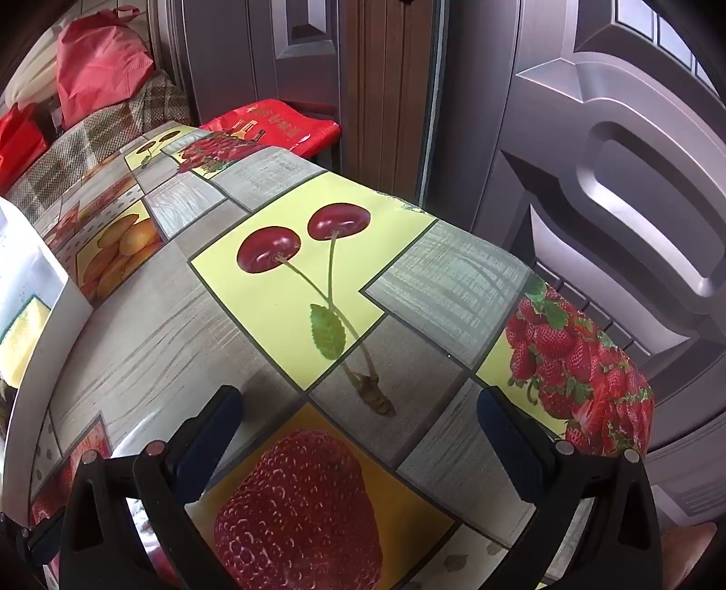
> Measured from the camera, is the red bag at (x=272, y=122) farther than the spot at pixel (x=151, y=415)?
yes
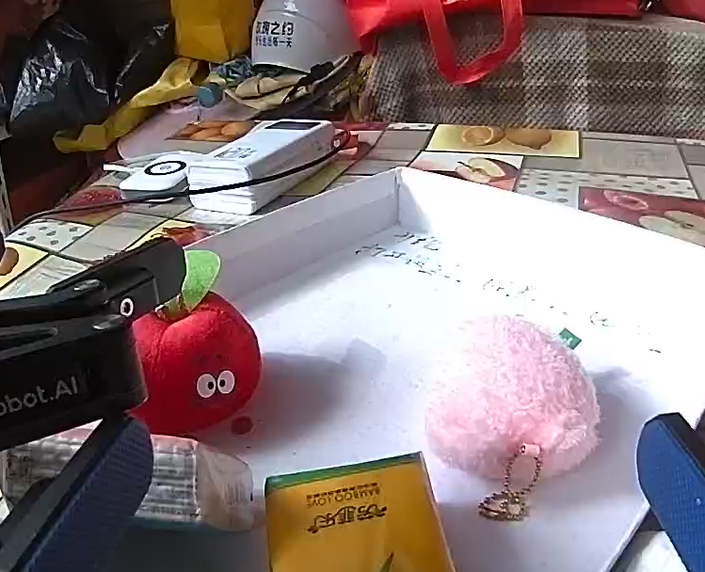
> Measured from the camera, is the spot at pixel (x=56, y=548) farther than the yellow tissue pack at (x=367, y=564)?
no
